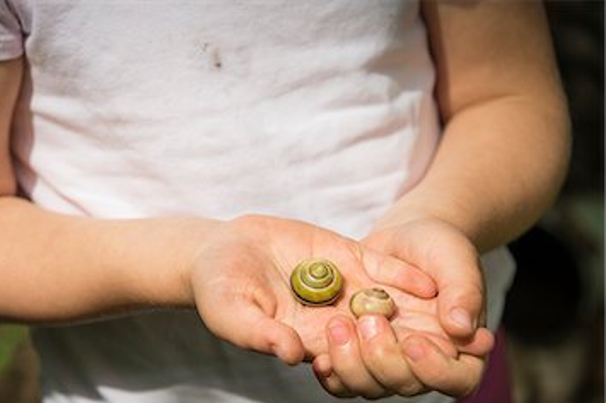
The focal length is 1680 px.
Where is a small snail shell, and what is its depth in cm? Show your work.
Position in the image: (316, 282)
Edges: (292, 279), (340, 286)
Size in the image = √((340 - 292)² + (286 - 279)²) = 49 px
Actual size ≈ 2.1 cm
Distance = focal length · actual size / size in the image = 1680 · 2.1 / 49 = 72.0 cm
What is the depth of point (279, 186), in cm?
81.0
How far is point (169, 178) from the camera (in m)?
0.810
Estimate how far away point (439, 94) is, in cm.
86.5
